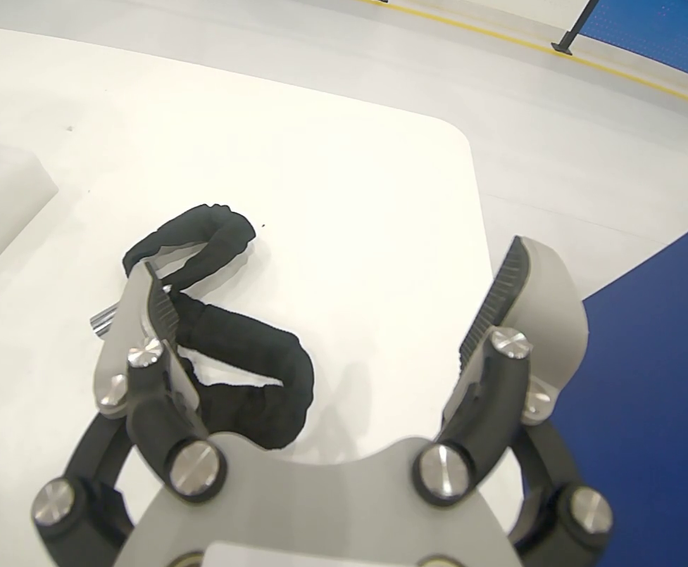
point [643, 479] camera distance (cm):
33.9
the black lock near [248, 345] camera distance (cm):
23.5
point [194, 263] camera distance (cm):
24.6
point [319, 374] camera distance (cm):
26.2
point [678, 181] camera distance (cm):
179.1
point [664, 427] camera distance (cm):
33.8
